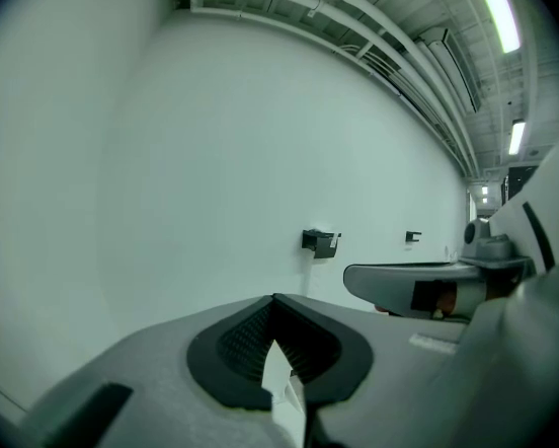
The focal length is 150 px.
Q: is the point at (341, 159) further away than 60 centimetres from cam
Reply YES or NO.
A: YES.
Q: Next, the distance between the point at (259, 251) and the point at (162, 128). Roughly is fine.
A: 77 centimetres.
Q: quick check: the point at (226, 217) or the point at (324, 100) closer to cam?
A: The point at (226, 217).
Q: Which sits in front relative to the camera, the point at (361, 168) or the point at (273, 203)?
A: The point at (273, 203).
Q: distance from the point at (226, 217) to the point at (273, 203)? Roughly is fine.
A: 24 centimetres.
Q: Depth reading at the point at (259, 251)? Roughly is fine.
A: 74 centimetres.
